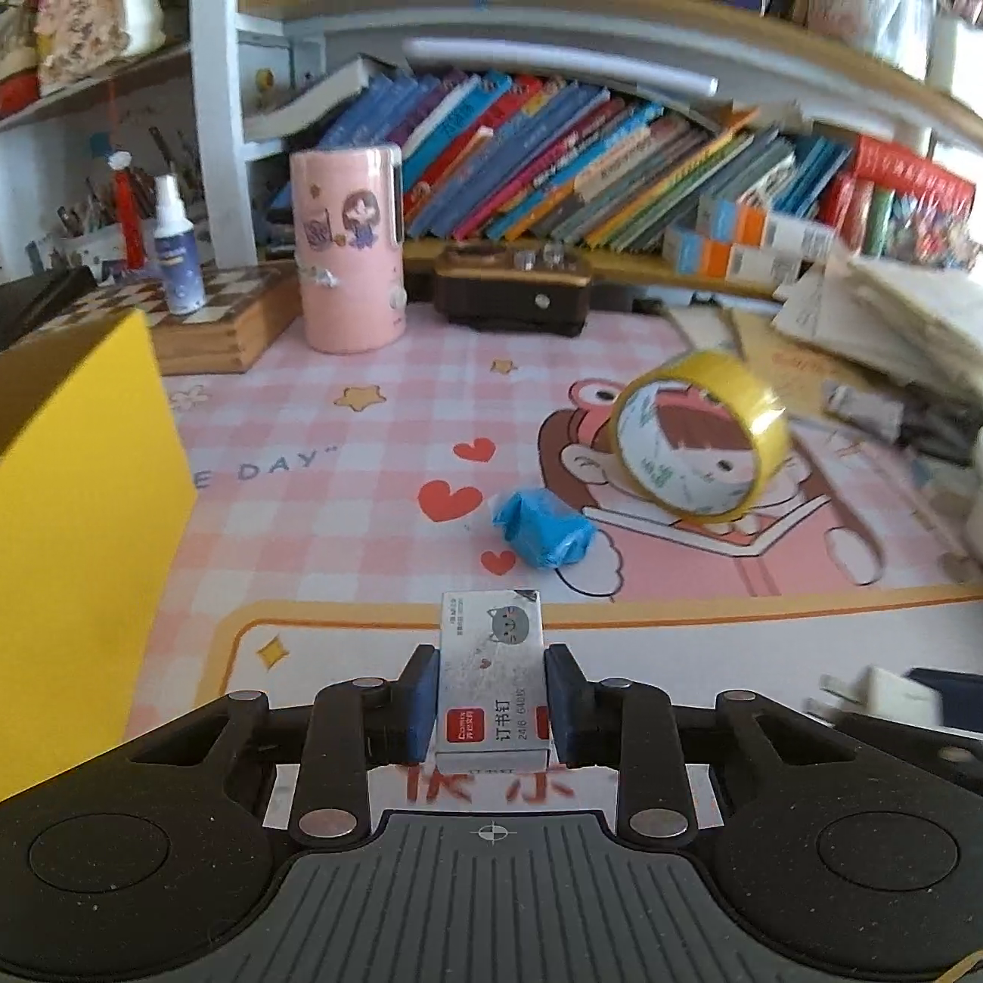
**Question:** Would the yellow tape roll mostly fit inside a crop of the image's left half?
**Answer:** no

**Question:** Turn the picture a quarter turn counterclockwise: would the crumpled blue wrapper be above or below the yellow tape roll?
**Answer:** below

